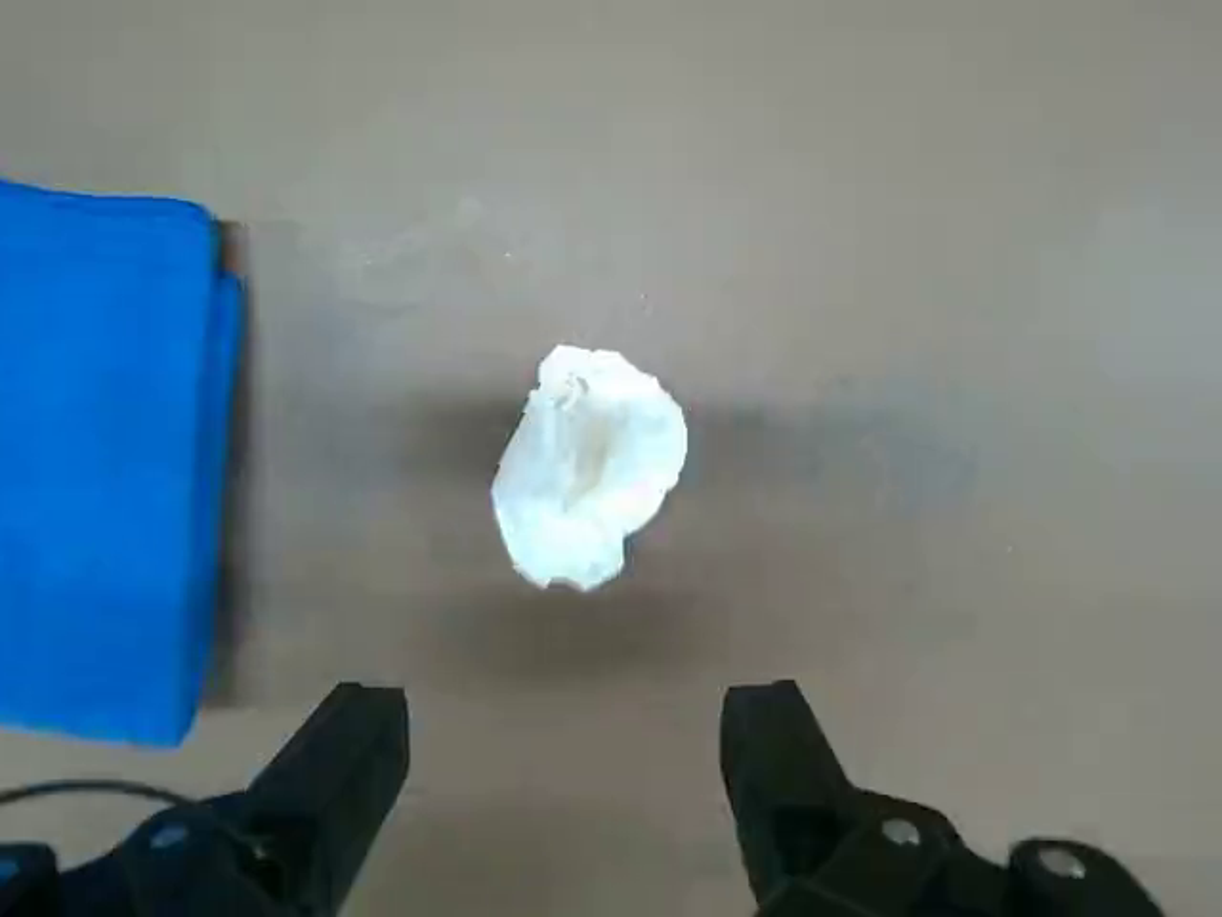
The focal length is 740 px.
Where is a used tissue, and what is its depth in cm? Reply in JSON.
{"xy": [587, 467], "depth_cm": 25.6}
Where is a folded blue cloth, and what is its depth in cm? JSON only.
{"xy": [104, 459], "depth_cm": 23.9}
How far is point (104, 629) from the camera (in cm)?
24.2
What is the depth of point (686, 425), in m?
0.28
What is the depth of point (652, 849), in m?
0.31
